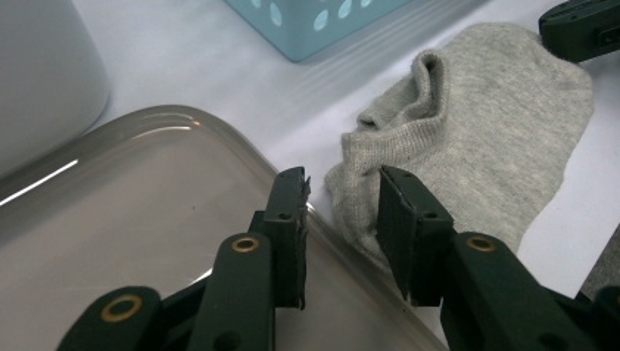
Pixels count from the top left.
Of the point at (8, 247) and the point at (579, 179), the camera is farther from the point at (579, 179).
The actual distance between the point at (370, 294) and the point at (376, 244) is close to 20 millimeters.
Depth comparison of the point at (127, 44) and the point at (370, 294): the farther is the point at (127, 44).
